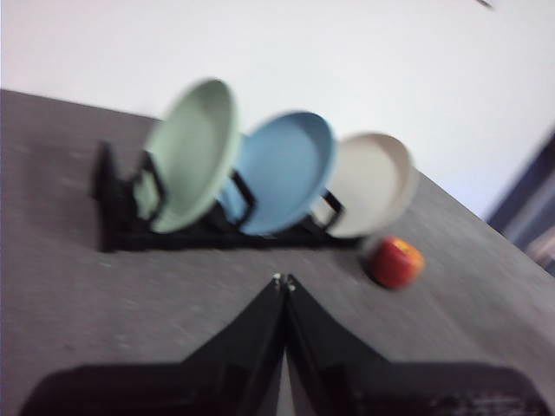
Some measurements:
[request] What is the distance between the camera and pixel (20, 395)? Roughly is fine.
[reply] ~29cm
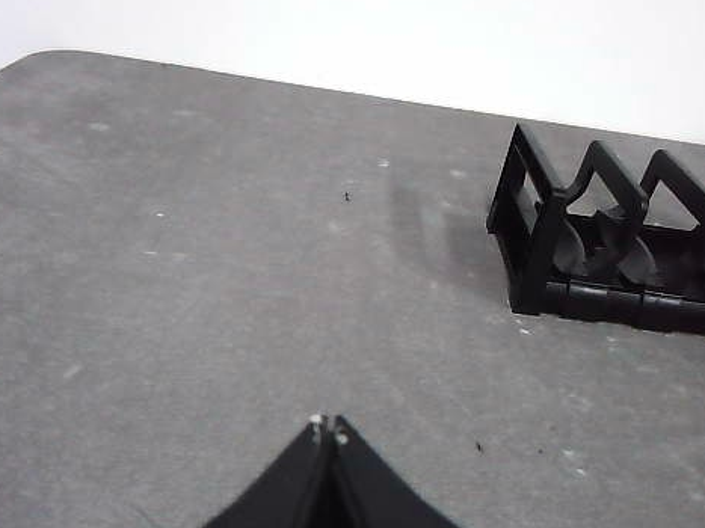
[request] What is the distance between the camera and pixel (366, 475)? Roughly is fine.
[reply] ~10cm
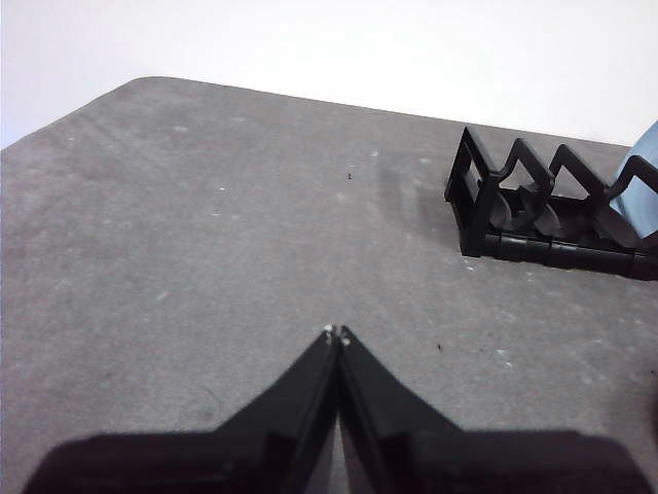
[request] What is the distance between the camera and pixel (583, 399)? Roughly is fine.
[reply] ~28cm
